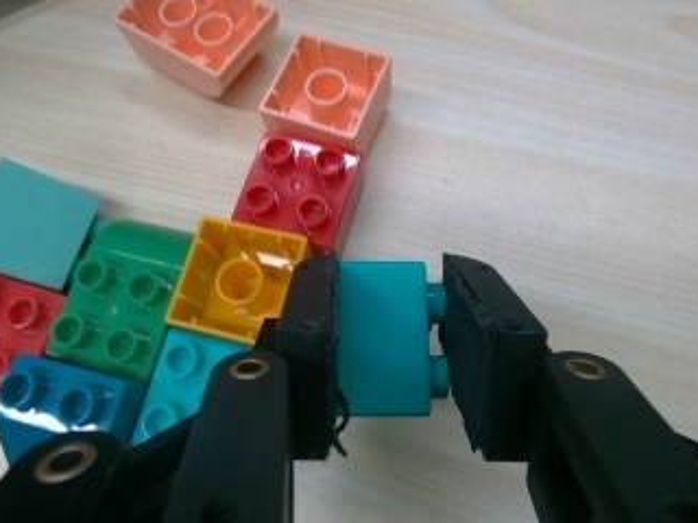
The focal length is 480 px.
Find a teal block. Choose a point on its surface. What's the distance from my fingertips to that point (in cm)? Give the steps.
Where the fingertips would meet: pixel (387, 288), depth ≈ 11.2 cm
Teal block: pixel (22, 234), depth ≈ 13.8 cm
Forward = object depth − fingertip depth = 13.8 − 11.2 = 2.6 cm
Right of the fingertips ≈ -10.5 cm
Down from the fingertips ≈ -1.4 cm
Total distance = √(forward² + right² + down²) = √(2.6² + (-10.5)² + (-1.4)²) = 10.9 cm
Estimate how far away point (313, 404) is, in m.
0.075
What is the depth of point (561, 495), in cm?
6.4
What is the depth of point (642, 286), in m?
0.143
